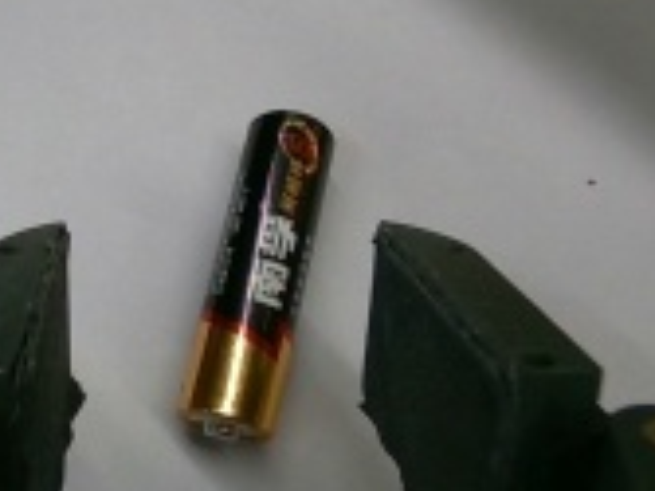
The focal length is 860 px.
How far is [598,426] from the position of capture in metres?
0.073

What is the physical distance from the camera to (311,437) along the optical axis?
4.92 inches

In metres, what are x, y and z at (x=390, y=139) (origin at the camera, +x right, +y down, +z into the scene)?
(0.010, -0.018, 0.146)

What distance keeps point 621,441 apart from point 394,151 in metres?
0.083

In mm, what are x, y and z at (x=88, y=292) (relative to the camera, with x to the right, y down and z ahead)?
(-37, 7, 129)

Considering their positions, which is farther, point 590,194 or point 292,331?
point 590,194

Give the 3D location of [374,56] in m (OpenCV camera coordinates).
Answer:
(0.007, -0.033, 0.153)

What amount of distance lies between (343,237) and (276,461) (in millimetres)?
37

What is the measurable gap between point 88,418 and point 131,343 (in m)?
0.013

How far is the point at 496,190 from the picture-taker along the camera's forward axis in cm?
14.5

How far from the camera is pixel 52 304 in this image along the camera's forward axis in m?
0.081

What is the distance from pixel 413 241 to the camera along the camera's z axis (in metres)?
0.096

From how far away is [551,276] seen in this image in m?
0.140

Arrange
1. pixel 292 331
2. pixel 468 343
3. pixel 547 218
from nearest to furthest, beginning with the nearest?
pixel 468 343 < pixel 292 331 < pixel 547 218

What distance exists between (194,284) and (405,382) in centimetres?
5.0

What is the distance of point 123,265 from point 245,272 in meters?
0.023

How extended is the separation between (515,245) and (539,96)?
0.093 ft

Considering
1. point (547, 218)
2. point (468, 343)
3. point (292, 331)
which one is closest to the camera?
point (468, 343)

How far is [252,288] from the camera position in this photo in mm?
121

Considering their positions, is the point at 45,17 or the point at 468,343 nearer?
the point at 468,343

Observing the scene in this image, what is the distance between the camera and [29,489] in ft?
0.220

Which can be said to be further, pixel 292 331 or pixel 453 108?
pixel 453 108

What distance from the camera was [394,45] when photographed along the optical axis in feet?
0.506
